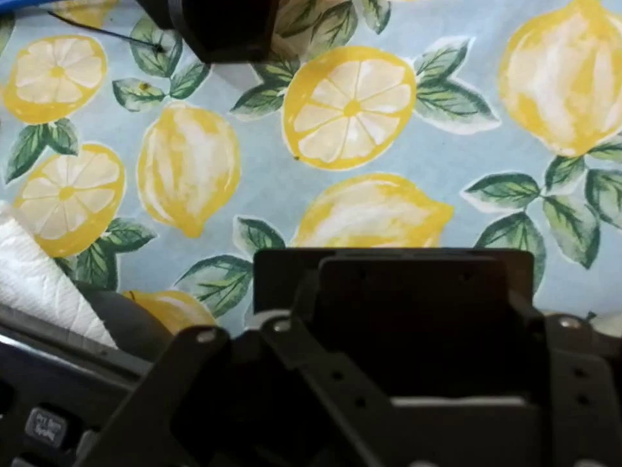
Not the pixel distance, the real one: how far is the black keyboard at (10, 390) from pixel (91, 311)?
A: 0.019 meters
B: 0.034 meters
B
What's the camera-distance offset of pixel (91, 311) beyond pixel (549, 361)?
A: 0.153 meters
B: 0.036 meters
C: 0.074 meters
D: 0.017 meters
C
Who's farther from the camera here, pixel (581, 430) or the black keyboard at (10, 390)?
A: pixel (581, 430)
B: the black keyboard at (10, 390)
B
How far would I have to move to get from pixel (549, 361) to pixel (45, 290) in a straight line?
A: 0.166 meters
B: 0.236 meters
A
Need depth of pixel (563, 260) from the camera.
A: 0.224 meters
B: 0.415 meters
A
what is distance of pixel (162, 202) to the camera
A: 0.758 meters
B: 0.180 meters
C: 0.470 meters
D: 0.291 meters
D
